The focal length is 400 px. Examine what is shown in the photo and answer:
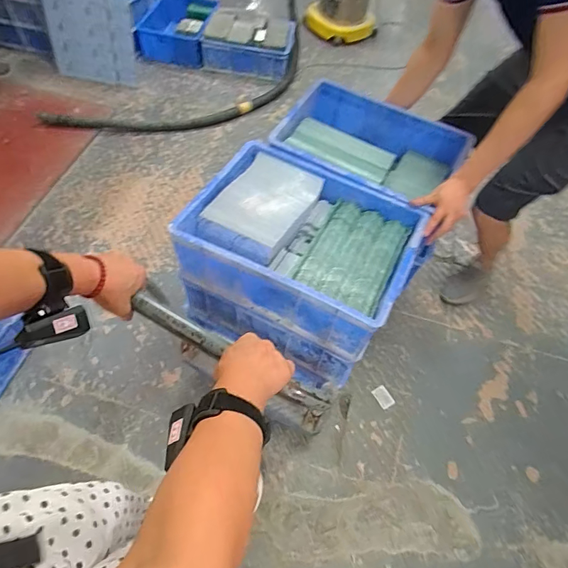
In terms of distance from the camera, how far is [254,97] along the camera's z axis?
214.4 centimetres

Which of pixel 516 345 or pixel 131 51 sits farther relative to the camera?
pixel 131 51

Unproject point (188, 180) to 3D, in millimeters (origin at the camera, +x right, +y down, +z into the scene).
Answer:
(-427, -463, 1813)

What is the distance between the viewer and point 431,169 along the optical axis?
1093 mm

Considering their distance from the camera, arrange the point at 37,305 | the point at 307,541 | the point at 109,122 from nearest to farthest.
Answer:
1. the point at 37,305
2. the point at 307,541
3. the point at 109,122

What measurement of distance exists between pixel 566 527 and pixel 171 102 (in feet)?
7.509

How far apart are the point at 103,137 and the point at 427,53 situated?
1419 millimetres

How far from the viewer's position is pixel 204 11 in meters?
2.314

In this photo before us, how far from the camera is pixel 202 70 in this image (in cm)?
224.4

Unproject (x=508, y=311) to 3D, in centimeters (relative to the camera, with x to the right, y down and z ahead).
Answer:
(85.3, 10.4, 153.7)

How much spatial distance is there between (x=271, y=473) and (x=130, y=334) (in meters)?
0.638

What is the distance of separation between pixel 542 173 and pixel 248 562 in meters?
1.277

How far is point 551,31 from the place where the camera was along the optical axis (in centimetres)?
73.1

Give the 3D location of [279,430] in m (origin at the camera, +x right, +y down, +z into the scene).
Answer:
(-0.014, 0.448, 1.236)

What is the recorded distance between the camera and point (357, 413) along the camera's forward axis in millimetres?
1286

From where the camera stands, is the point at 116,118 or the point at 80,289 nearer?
the point at 80,289

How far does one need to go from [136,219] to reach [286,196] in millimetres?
919

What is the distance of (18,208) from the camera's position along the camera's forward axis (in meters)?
1.714

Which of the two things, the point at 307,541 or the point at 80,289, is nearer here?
the point at 80,289

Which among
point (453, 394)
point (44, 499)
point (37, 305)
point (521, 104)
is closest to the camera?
point (37, 305)

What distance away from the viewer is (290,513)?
44.06 inches

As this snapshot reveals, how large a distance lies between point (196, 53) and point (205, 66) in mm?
72

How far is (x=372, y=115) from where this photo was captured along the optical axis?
1.176 m
